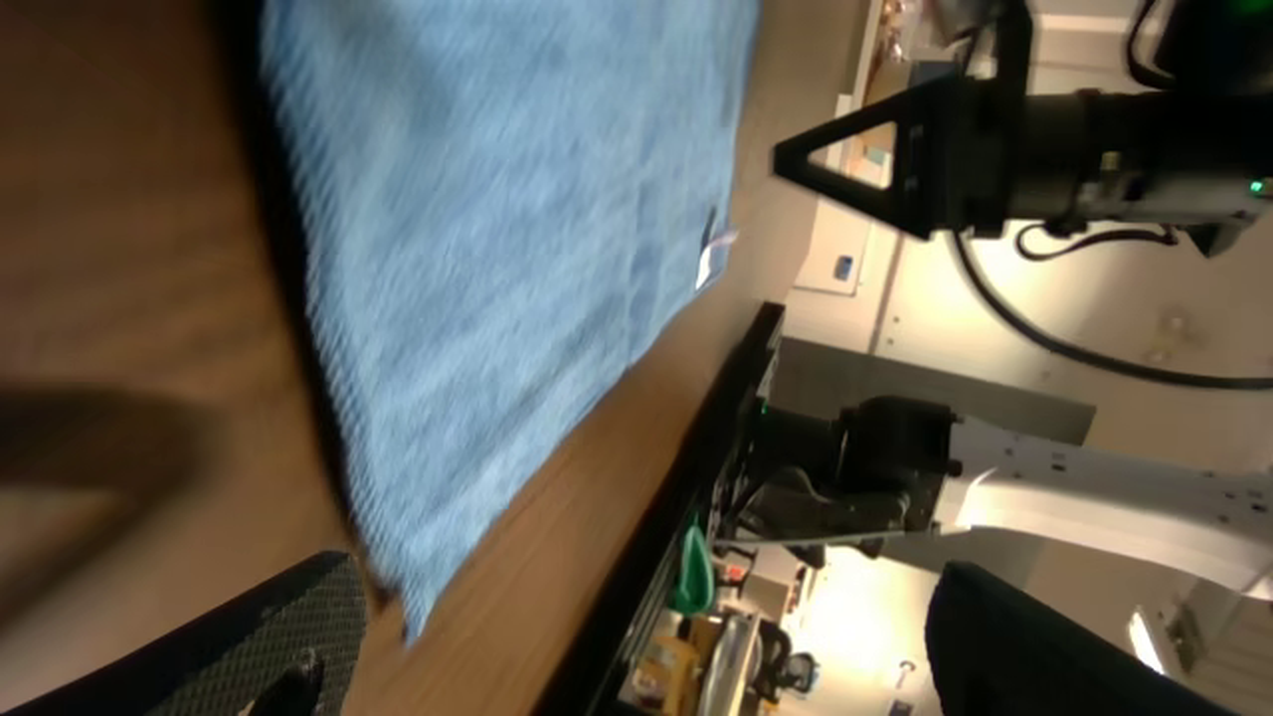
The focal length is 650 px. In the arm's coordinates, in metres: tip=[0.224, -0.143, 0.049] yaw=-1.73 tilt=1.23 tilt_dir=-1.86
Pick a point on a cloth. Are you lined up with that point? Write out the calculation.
Cloth: pixel (506, 128)
Spot straight below the gripper: (294, 479)
Error right in the image ≈ 0.075 m
Error up in the image ≈ 0.043 m
Image right, in the arm's axes = (cos(yaw), sin(yaw)) = (cos(-1.73), sin(-1.73)) = (-0.159, -0.987)
Image up, in the arm's axes = (-sin(yaw), cos(yaw)) = (0.987, -0.159)
Move = error right × image right + error up × image up = 0.075 × (-0.159, -0.987) + 0.043 × (0.987, -0.159) = (0.031, -0.081) m
Goal = tip + move = (0.224, -0.143) + (0.031, -0.081) = (0.255, -0.224) m
Length of the move = √(0.031² + (-0.081)²) = 0.087 m
Lined up (within 0.02 m)? 0.087 ≥ 0.02, so no
